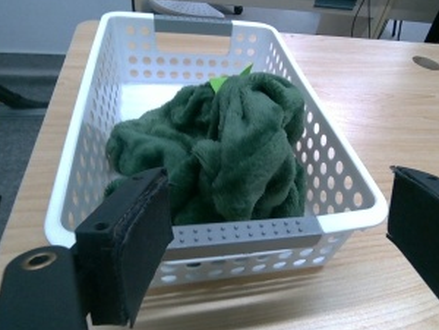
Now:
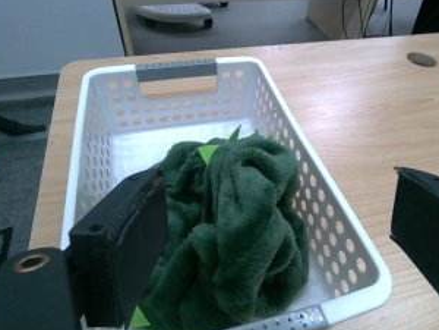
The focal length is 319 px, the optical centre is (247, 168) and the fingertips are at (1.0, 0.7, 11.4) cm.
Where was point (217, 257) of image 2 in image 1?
[219, 164]
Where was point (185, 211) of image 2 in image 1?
[188, 142]
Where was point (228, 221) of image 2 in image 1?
[234, 131]
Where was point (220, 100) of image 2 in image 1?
[231, 63]
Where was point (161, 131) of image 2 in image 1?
[170, 85]
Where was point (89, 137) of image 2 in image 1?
[99, 80]
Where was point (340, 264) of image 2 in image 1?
[335, 206]
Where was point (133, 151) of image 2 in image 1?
[141, 99]
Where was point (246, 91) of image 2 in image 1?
[257, 57]
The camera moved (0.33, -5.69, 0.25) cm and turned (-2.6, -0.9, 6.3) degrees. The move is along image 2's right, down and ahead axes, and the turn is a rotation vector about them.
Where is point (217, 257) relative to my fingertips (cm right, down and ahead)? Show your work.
Match in image 1: (219, 164)
Lens distortion: small
Without the rotation = (219, 164) rotated by (2.6, 0.9, -6.3) degrees = (223, 152)
Disparity in y = 152 - 257 = -105 px
Pixels from centre = 152 - 168 = -16 px
Depth = (focal length * move down - pixels from centre * move ahead) / disparity = (319 * (-5.69) - (-16) * 0.25) / (-105) = (-1815.11 - (-4)) / (-105) = -1811.11 / (-105) = 17.2 cm
Right of the camera = (x - centre x) * depth / focal length = (217 - 247) * 17.2 / 319 = -1.6 cm
Down from the camera = (y - centre y) * depth / focal length = (257 - 168) * 17.2 / 319 = 4.8 cm
From the fingertips = (right, down, depth) - fingertips = (-1.6, 4.8, 17.2) - (1.0, 0.7, 11.4) = (-2.6, 4.1, 5.8) cm
Is that point where the fingertips would close? no
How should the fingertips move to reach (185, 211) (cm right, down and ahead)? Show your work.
Match in image 1: (188, 142)
Lens distortion: small
Without the rotation = (188, 142) rotated by (2.6, 0.9, -6.3) degrees = (190, 134)
Disparity in y = 134 - 211 = -77 px
Pixels from centre = 134 - 168 = -34 px
Depth = (focal length * move down - pixels from centre * move ahead) / disparity = (319 * (-5.69) - (-34) * 0.25) / (-77) = (-1815.11 - (-8.5)) / (-77) = -1806.61 / (-77) = 23.5 cm
Right of the camera = (x - centre x) * depth / focal length = (185 - 247) * 23.5 / 319 = -4.6 cm
Down from the camera = (y - centre y) * depth / focal length = (211 - 168) * 23.5 / 319 = 3.2 cm
From the fingertips = (right, down, depth) - fingertips = (-4.6, 3.2, 23.5) - (1.0, 0.7, 11.4) = (-5.6, 2.5, 12.1) cm
Is that point where the fingertips would close? no
